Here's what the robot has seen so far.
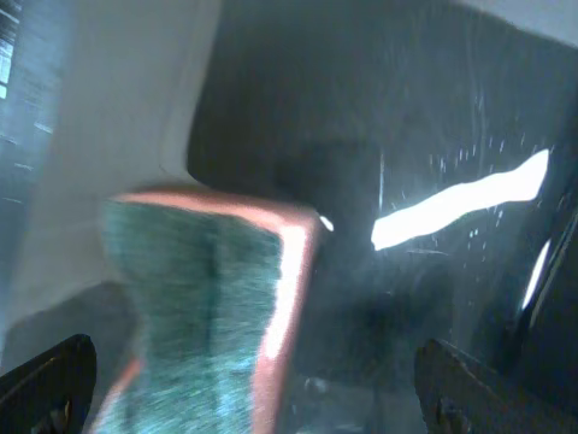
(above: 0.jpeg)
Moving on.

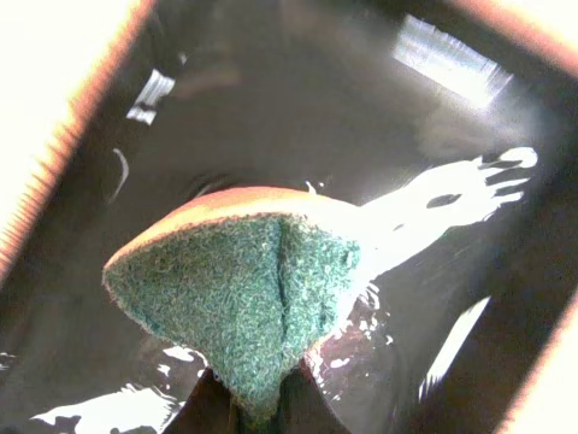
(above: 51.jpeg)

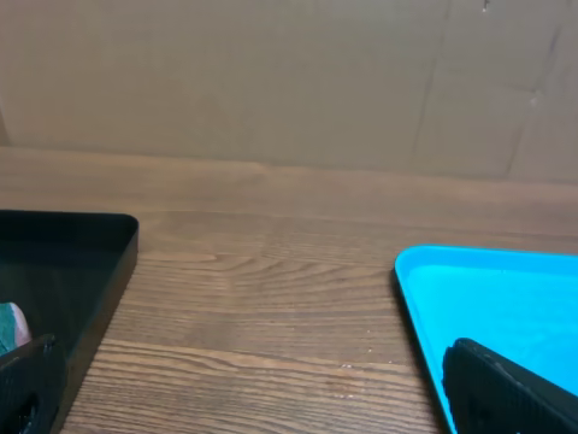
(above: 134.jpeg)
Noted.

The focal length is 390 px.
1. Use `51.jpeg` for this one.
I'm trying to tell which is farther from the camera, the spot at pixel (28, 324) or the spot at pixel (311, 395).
The spot at pixel (28, 324)
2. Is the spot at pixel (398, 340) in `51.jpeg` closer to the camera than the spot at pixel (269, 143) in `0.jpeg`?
No
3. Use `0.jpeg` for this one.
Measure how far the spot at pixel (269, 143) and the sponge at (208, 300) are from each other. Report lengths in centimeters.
4.9 cm
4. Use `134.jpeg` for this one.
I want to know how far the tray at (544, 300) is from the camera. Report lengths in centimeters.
37.5 cm
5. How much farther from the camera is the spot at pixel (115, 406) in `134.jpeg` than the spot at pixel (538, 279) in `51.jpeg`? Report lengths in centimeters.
7.9 cm
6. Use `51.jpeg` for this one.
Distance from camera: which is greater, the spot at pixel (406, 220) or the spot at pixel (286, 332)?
The spot at pixel (406, 220)
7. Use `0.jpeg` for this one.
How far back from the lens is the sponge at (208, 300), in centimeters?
9.5 cm
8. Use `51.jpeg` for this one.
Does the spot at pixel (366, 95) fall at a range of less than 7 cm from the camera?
No
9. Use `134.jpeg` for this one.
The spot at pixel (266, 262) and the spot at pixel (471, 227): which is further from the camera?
The spot at pixel (471, 227)
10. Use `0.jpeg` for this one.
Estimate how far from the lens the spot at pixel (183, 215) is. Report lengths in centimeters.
9.3 cm
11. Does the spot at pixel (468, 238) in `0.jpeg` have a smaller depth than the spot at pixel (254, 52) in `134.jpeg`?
Yes
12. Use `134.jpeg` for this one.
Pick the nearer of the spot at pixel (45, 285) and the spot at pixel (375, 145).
The spot at pixel (45, 285)
